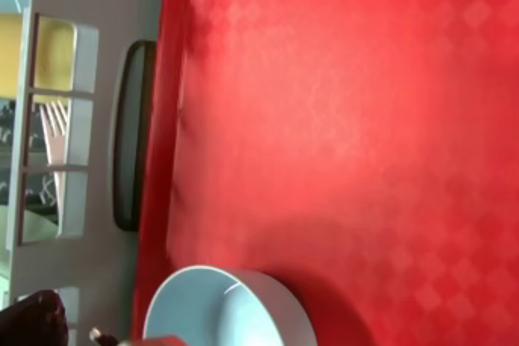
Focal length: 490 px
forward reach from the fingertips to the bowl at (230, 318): 17.4 cm
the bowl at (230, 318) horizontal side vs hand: left
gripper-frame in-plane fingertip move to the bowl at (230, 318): 4.8 cm left and 17.4 cm down
